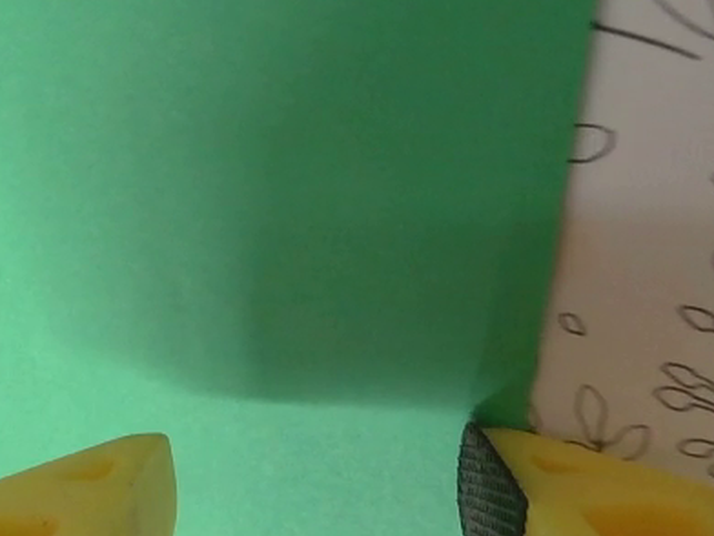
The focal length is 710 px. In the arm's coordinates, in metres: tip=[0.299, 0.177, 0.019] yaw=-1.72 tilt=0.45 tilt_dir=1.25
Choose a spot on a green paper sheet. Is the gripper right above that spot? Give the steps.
Green paper sheet: pixel (228, 141)
Where the gripper would land: (342, 430)
Error right in the image ≈ -0.014 m
Error up in the image ≈ 0.040 m
Image right, in the arm's axes = (cos(yaw), sin(yaw)) = (cos(-1.72), sin(-1.72)) = (-0.149, -0.989)
Image up, in the arm's axes = (-sin(yaw), cos(yaw)) = (0.989, -0.149)
Move = error right * image right + error up * image up = -0.014 * (-0.149, -0.989) + 0.040 * (0.989, -0.149) = (0.042, 0.008) m
Target = tip + move = (0.299, 0.177) + (0.042, 0.008) = (0.341, 0.185) m
Length of the move = sqrt(0.042^2 + 0.008^2) = 0.043 m
Lined up (within 0.02 m)? 0.043 >= 0.02, so no
